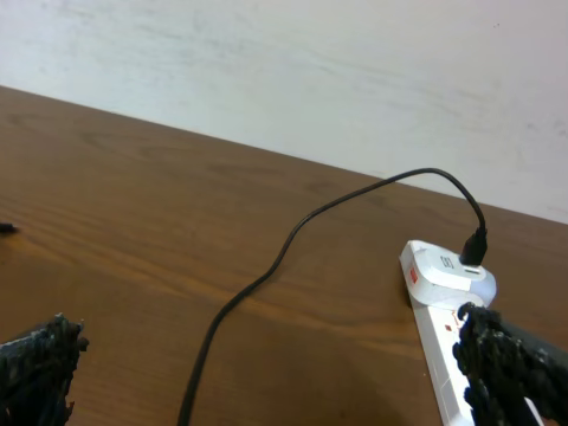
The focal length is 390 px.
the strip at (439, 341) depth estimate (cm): 30.8
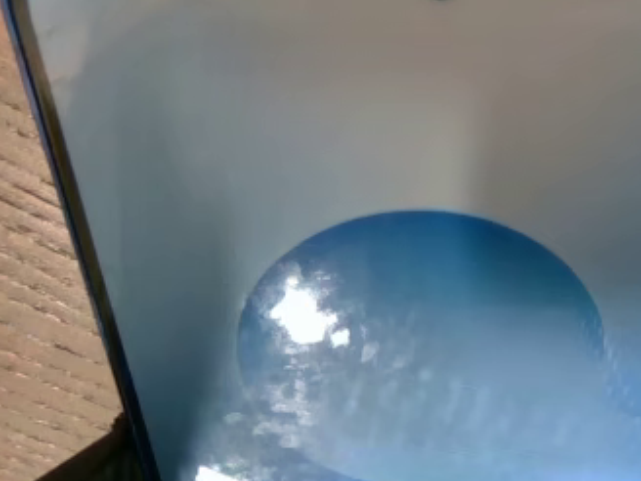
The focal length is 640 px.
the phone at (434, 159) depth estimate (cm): 6.6
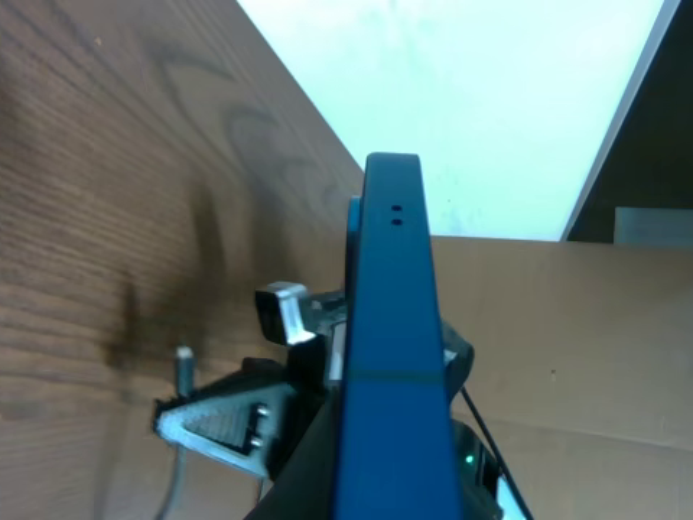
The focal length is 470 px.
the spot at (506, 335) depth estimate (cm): 101.1
